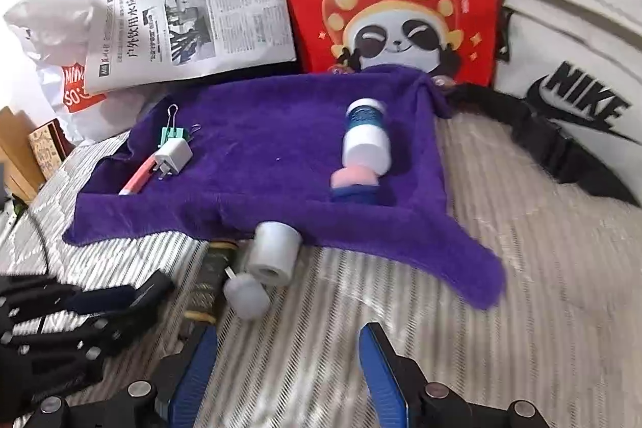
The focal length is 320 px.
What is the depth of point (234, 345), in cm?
18.4
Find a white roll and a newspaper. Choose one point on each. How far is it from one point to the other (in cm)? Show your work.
White roll: at (274, 250), depth ≈ 18.9 cm
Newspaper: at (203, 6), depth ≈ 28.0 cm
Offset in the image plane ≈ 30.1 cm
Depth offset = 28.0 − 18.9 = 9.1 cm
Distance = √(offset in the image plane² + depth offset²) = √(30.1² + 9.1²) = 31.4 cm
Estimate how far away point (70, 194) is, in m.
0.363
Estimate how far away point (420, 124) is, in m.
0.231
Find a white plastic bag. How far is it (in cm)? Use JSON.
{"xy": [58, 31], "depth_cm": 24.8}
